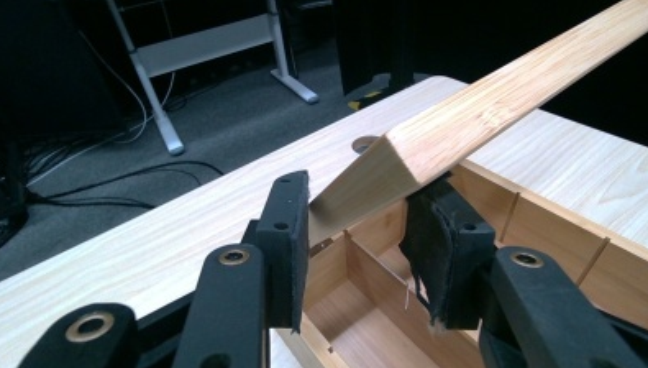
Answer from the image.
What distance is point (261, 206) from the camera at? Measure in meters.
0.44 m
Point (289, 304) — depth? Measure in meters.
0.08 m
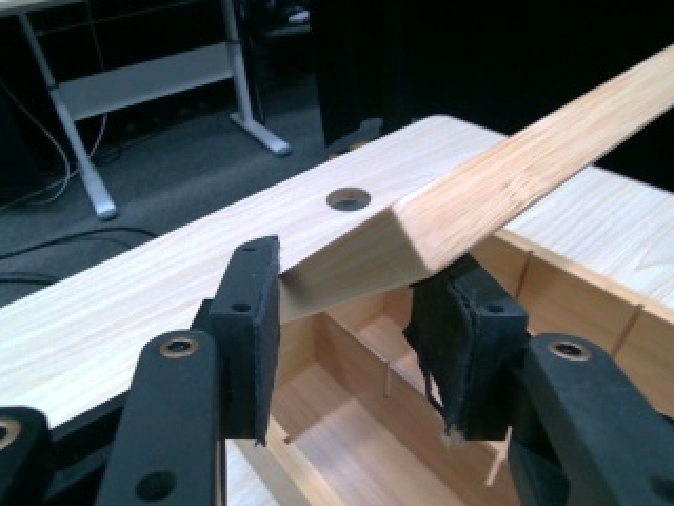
What distance is point (281, 112) from the camera at? Measure in meters.
2.29 m
Point (388, 466) — depth? Measure in meters.
0.28 m
